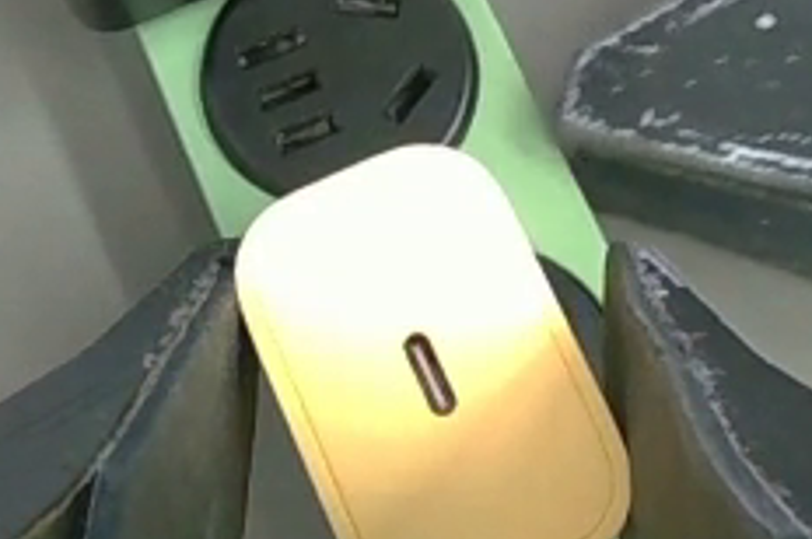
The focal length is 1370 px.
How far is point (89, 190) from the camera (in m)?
0.198
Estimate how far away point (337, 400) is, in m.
0.125
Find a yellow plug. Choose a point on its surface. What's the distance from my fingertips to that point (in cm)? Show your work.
Where the fingertips would meet: at (429, 280), depth ~ 14.9 cm
Yellow plug: at (421, 355), depth ~ 12.7 cm
Forward = object depth - fingertip depth = 12.7 - 14.9 = -2.2 cm
Right of the fingertips ~ -0.1 cm
Down from the fingertips ~ 0.4 cm
Distance = sqrt(forward**2 + right**2 + down**2) = sqrt((-2.2)**2 + (-0.1)**2 + 0.4**2) = 2.2 cm
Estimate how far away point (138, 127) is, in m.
0.205
